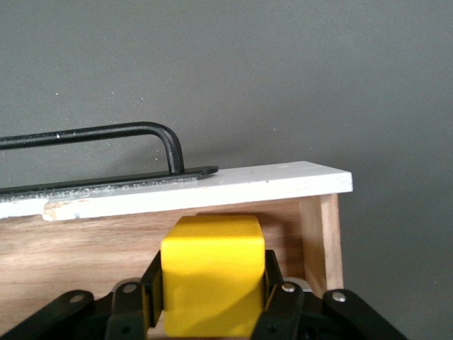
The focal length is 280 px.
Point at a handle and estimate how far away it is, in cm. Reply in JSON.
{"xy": [140, 127], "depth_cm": 15.5}
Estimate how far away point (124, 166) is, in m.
0.305
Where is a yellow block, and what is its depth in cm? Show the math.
Pixel: (213, 254)
Endpoints: (163, 275), (262, 275)
Size in the image = 262 - 163 = 99 px
Physical size ≈ 4.6 cm
Distance from the camera = focal length * physical size / size in the image = 280 * 4.6 / 99 = 13.0 cm
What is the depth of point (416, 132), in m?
0.307
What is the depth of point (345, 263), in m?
0.321
